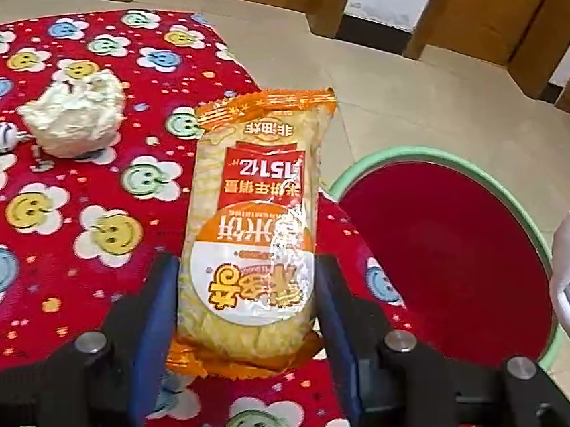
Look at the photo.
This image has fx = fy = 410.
Question: First claim: the white tissue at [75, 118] is not nearer the camera than the orange snack wrapper. Second claim: the orange snack wrapper is not nearer the camera than the white tissue. Which is accurate, the first claim or the second claim?
[A] the second claim
[B] the first claim
Answer: [B]

Question: Sweeping the orange snack wrapper closer to the white tissue: fingers go on which side of the orange snack wrapper, right or left, in the camera view?
[A] left
[B] right
Answer: [B]

Question: With scissors working down from the picture's top, which of the white tissue or the orange snack wrapper do they reach first?
[A] the orange snack wrapper
[B] the white tissue
Answer: [B]

Question: If a spotlight crossed the photo starting at the right edge, would it light the white tissue before or after lighting the centre?
[A] before
[B] after
Answer: [B]

